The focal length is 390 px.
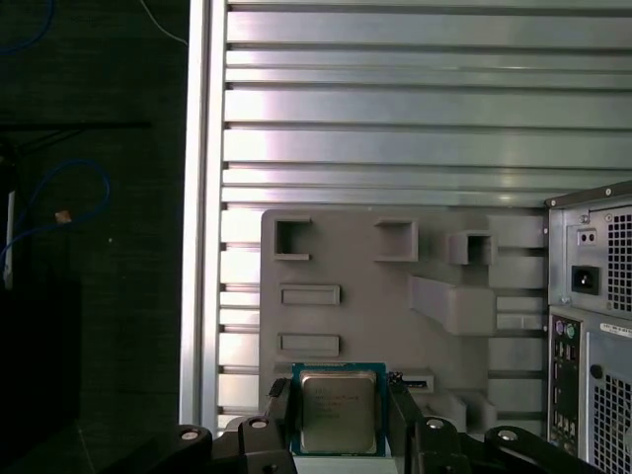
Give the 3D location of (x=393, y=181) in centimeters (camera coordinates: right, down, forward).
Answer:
(7.5, -5.9, 38.2)

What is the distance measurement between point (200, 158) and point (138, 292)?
0.986m

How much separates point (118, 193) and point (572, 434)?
4.231ft

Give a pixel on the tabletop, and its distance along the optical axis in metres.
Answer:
(396,118), 0.383 metres

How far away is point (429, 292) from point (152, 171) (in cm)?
115.0

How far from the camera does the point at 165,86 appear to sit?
124.2 centimetres

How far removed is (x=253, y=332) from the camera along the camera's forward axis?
380mm

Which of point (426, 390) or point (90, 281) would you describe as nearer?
point (426, 390)

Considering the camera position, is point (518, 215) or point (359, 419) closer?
point (359, 419)

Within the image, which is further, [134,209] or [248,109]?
[134,209]

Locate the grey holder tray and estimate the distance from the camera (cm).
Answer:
(345, 256), 37.3 cm

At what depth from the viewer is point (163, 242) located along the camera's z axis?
1.234 meters

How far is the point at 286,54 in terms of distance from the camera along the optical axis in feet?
1.269

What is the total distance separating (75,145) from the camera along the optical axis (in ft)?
4.093

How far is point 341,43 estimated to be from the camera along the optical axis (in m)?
0.386

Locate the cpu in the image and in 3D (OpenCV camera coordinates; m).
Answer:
(337,412), at (0.008, 0.065, 0.149)

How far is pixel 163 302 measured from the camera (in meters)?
1.225

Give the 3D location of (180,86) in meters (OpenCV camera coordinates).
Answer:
(-0.435, -0.496, 1.239)

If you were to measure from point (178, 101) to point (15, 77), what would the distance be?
545mm

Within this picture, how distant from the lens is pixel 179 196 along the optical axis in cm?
123.7
